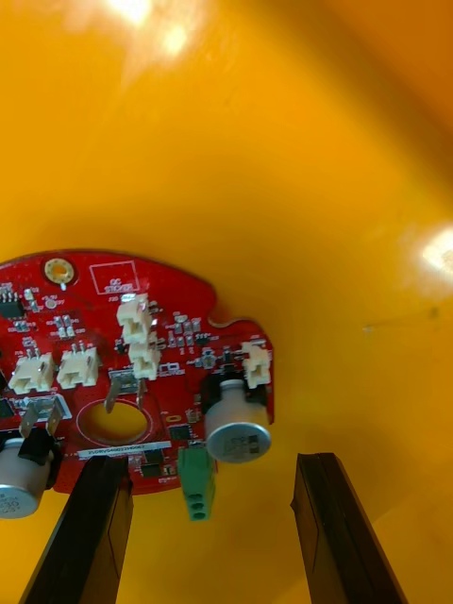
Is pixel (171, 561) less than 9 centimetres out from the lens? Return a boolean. False
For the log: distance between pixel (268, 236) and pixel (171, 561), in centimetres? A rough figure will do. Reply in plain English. The segment joining pixel (268, 236) and pixel (171, 561) has a length of 13 centimetres.
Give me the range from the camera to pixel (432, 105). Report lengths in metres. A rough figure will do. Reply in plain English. From the viewpoint of this photo, pixel (432, 105) is 0.08 metres away.
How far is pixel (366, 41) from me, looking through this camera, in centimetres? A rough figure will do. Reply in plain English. The estimated depth of pixel (366, 41) from the camera is 8 centimetres.
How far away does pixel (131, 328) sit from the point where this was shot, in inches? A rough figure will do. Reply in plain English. Relative to the camera, pixel (131, 328) sits at a depth of 3 inches.
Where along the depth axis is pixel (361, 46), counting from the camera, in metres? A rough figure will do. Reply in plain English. The z-distance from the camera to pixel (361, 46) is 0.08 metres.
